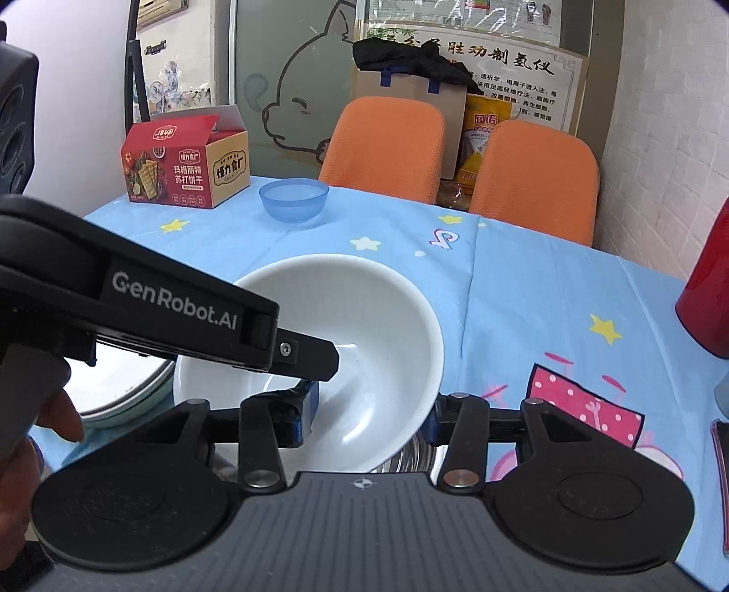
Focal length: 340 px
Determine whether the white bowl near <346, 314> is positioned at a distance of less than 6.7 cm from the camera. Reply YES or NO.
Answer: NO
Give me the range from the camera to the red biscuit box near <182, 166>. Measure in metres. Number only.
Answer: 0.464
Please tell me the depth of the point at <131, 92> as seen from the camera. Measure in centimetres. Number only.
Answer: 59.4
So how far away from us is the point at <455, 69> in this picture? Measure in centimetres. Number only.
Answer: 96.8
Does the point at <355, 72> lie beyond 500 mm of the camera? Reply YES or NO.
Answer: YES
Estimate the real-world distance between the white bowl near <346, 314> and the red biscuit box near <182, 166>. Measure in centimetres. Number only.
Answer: 46.8
